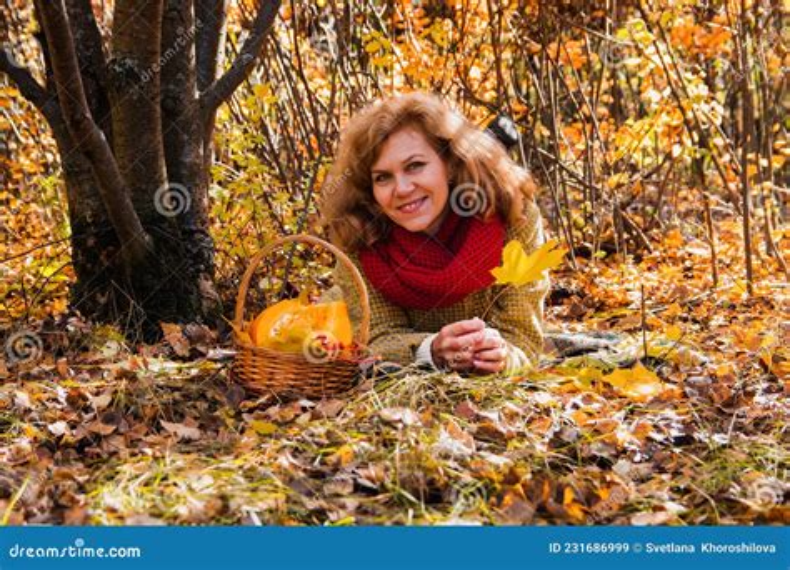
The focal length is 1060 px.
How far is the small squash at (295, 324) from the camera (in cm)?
270.5
